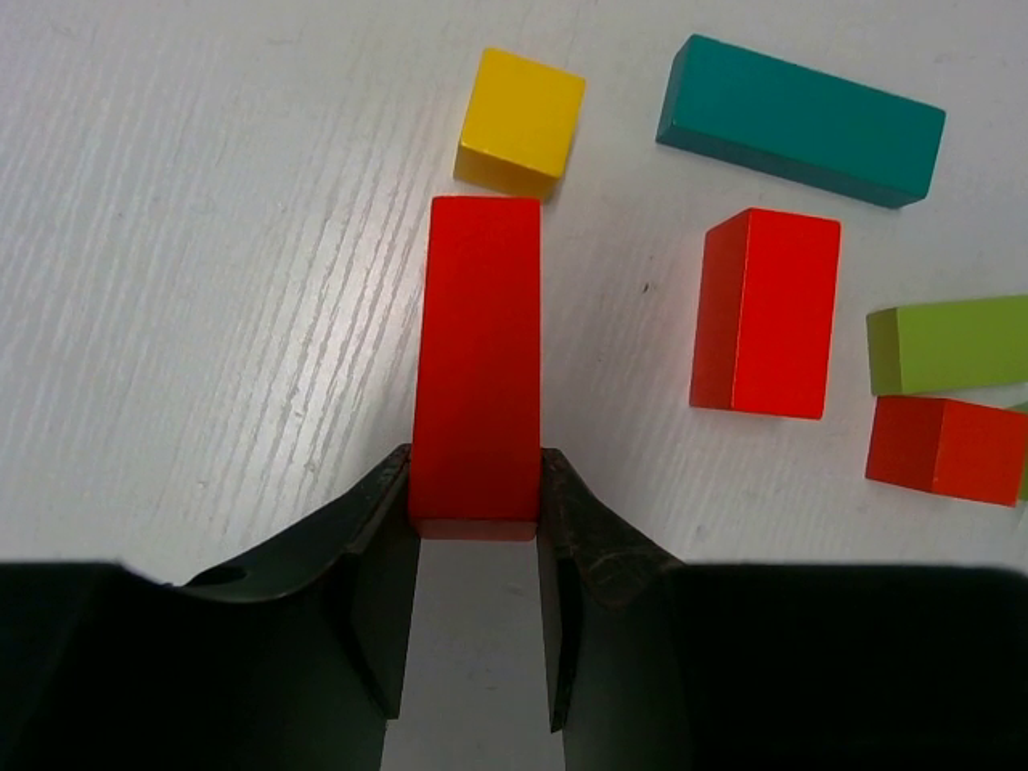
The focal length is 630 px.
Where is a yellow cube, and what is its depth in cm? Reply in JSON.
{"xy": [522, 108], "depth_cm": 14.5}
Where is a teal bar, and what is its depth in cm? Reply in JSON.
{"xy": [747, 108], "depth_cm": 16.4}
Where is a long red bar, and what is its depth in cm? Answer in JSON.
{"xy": [476, 416], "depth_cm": 13.0}
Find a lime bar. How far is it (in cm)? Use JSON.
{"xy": [937, 346], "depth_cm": 17.1}
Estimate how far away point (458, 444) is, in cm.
12.9
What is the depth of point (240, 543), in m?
0.163
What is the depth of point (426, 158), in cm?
16.7
